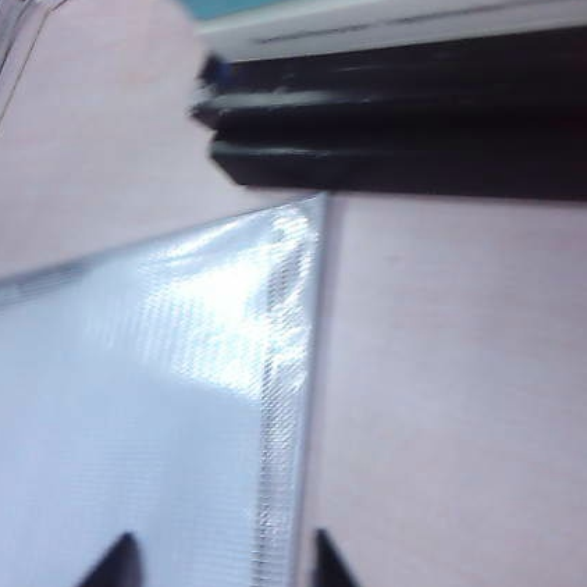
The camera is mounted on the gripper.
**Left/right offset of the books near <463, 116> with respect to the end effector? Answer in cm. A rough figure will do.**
It's 6cm to the right.

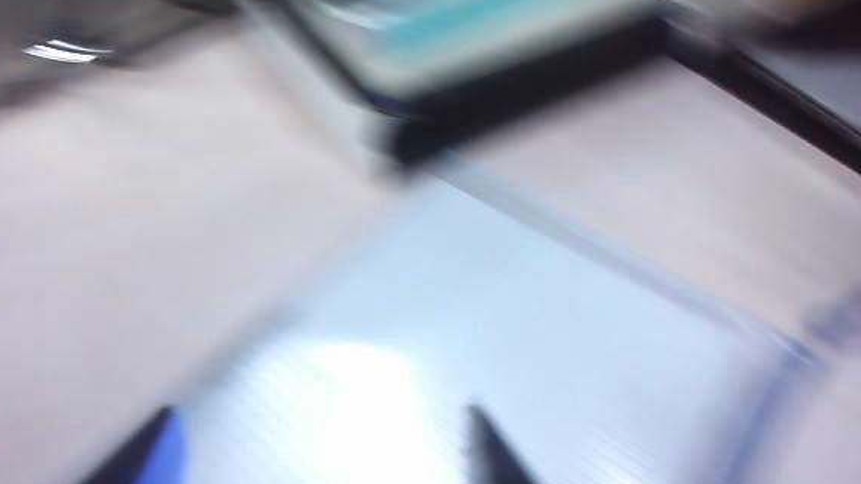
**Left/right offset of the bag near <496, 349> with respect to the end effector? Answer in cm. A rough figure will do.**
It's 7cm to the right.

